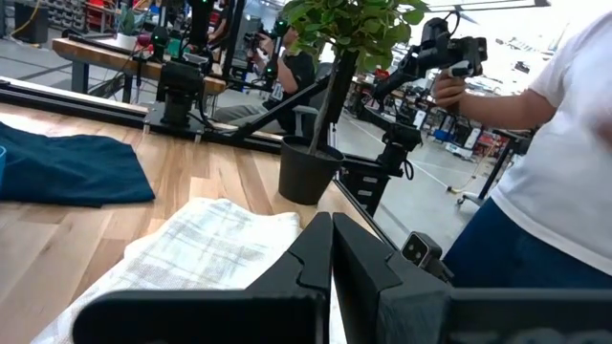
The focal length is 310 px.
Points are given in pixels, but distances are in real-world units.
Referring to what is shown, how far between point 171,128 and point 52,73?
4269 millimetres

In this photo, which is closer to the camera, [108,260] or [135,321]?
[135,321]

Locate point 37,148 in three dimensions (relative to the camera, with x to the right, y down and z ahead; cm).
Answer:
(-39.6, -3.9, 44.9)

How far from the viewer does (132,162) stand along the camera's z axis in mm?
511

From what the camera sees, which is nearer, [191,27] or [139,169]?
[139,169]

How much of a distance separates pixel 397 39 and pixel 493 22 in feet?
16.927

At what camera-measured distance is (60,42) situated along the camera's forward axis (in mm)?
1457

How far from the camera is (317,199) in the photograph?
58.6 centimetres

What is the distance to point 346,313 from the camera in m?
0.085

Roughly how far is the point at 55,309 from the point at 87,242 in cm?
9.1

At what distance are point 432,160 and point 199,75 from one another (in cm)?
498.3

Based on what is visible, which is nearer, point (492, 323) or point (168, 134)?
point (492, 323)

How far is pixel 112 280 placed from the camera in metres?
0.259

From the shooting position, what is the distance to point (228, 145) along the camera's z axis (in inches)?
29.59

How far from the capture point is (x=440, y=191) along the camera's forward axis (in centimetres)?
426.3

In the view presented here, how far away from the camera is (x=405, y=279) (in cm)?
6.2

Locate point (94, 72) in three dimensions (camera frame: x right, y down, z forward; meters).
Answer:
(-1.271, -0.611, 1.823)
